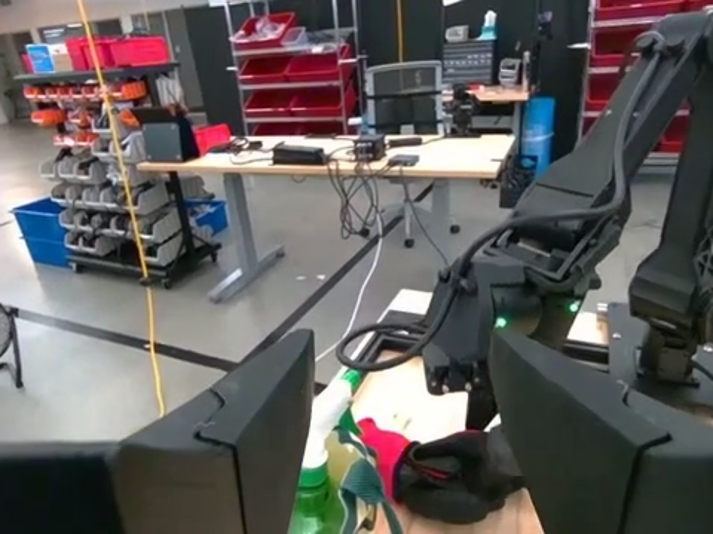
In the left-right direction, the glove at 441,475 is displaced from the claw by 0.06 m right.
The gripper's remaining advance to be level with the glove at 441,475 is 0.26 m.
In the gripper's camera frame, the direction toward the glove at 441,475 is down.
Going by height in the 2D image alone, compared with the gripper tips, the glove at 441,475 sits lower.
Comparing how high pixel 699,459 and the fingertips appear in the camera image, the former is lower.
